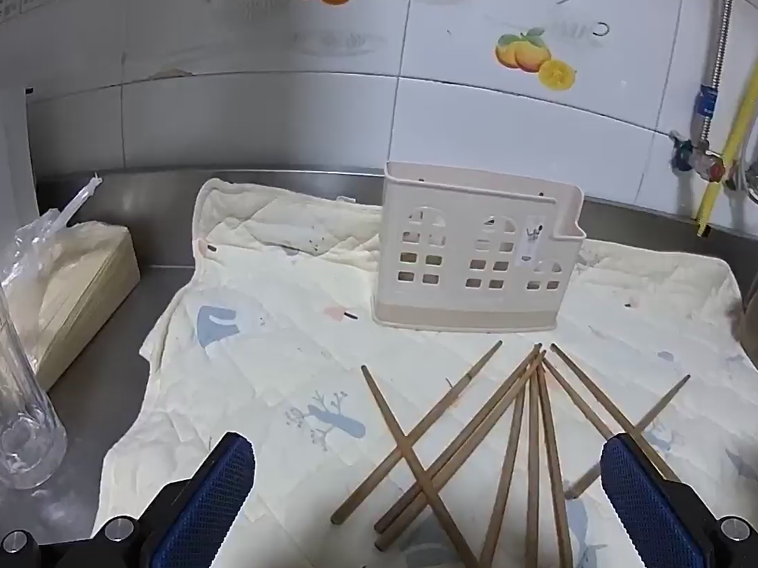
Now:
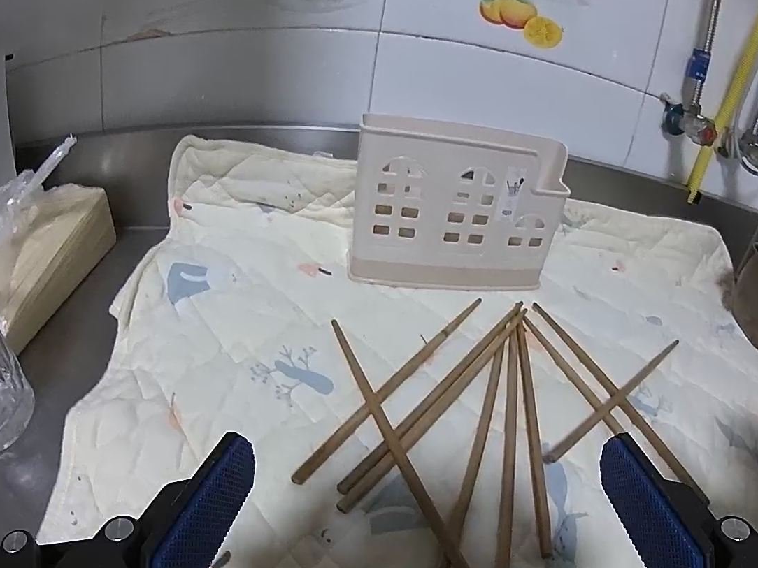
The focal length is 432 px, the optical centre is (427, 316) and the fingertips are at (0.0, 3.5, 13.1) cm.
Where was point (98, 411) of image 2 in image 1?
[136, 454]
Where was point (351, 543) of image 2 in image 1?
out of view
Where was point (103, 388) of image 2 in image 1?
[139, 430]
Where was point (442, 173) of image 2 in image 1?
[464, 222]
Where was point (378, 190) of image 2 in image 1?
[403, 238]
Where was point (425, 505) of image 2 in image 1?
[456, 540]
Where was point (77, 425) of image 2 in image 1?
[116, 467]
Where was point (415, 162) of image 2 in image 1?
[438, 212]
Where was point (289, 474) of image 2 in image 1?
[328, 514]
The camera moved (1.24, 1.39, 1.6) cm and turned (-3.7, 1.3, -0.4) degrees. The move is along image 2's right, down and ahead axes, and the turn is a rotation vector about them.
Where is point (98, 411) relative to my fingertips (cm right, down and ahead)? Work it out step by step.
Match in image 1: (136, 454)
Lens distortion: too large to triangulate
Depth by eye ~ 20.9 cm
Right of the camera ~ -20.8 cm
Down from the camera ~ 6.0 cm
Offset = (right, down, depth) - fingertips = (-20.8, 6.0, 20.9) - (0.0, 3.5, 13.1) = (-20.8, 2.5, 7.8) cm
Between the fingers? no
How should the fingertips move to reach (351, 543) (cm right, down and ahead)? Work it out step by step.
Match in image 1: out of view, so can't triangulate
Depth by eye ~ 19.8 cm
Right of the camera ~ -3.9 cm
Down from the camera ~ 11.7 cm
Offset = (right, down, depth) - fingertips = (-3.9, 11.7, 19.8) - (0.0, 3.5, 13.1) = (-3.9, 8.2, 6.7) cm
Between the fingers? no
